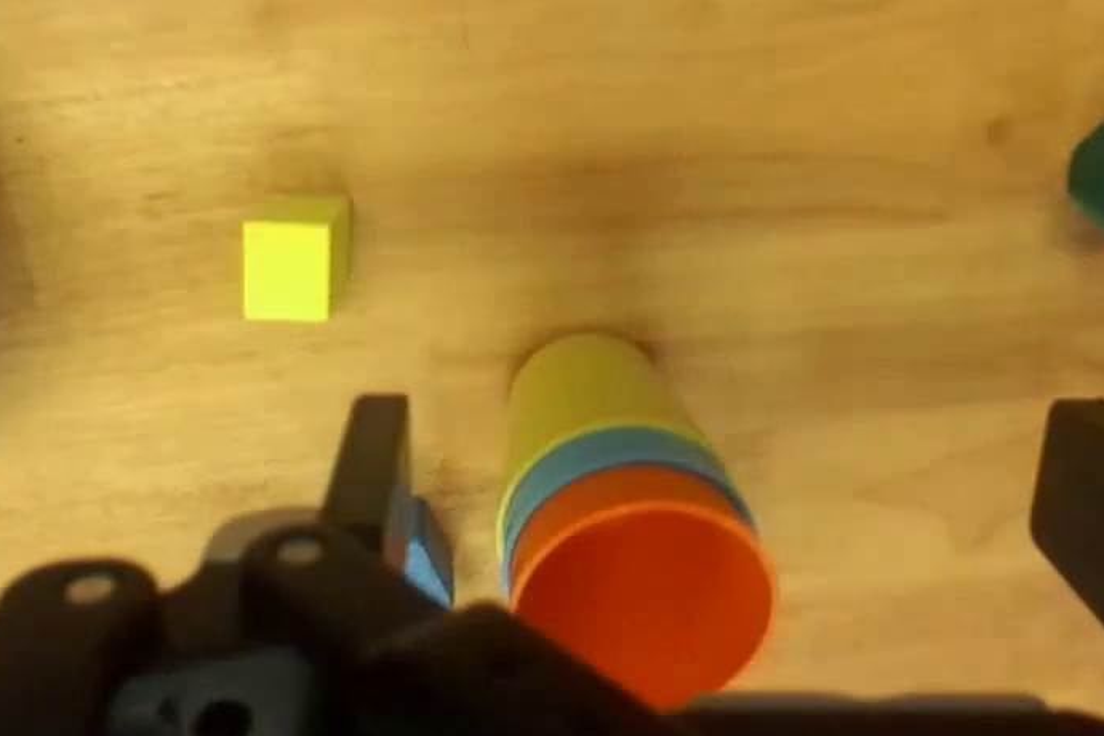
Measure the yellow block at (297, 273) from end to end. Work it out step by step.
Real size ≈ 4.1 cm
Edge pixels: (297, 197), (297, 320)
Size in pixels = 320 - 197 = 123 px
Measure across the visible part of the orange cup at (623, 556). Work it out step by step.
Real size ≈ 7.5 cm
Edge pixels: (544, 504), (759, 646)
Size in pixels = √((759 - 544)² + (646 - 504)²) = 258 px
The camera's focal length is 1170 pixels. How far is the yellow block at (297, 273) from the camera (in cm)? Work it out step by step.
Depth = focal length × real size / size in pixels = 1170 × 4.1 / 123 = 39.0 cm
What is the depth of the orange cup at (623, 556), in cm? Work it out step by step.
Depth = focal length × real size / size in pixels = 1170 × 7.5 / 258 = 34.0 cm
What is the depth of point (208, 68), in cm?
38.3
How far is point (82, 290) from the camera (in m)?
0.412
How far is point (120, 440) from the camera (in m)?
0.438
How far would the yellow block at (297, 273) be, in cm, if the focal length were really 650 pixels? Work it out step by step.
Depth = focal length × real size / size in pixels = 650 × 4.1 / 123 = 21.7 cm
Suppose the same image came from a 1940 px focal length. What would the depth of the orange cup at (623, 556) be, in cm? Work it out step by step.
Depth = focal length × real size / size in pixels = 1940 × 7.5 / 258 = 56.4 cm
